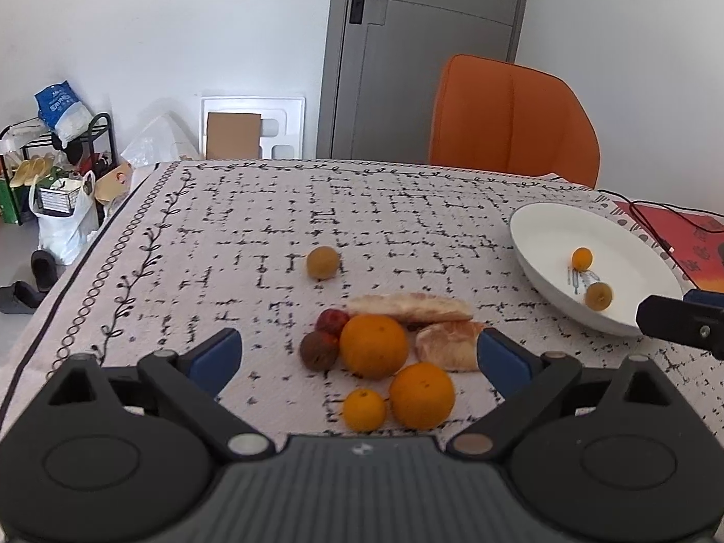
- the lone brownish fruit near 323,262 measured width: 1.1 inches
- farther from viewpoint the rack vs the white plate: the rack
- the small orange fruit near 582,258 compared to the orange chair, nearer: the small orange fruit
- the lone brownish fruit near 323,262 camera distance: 11.6 inches
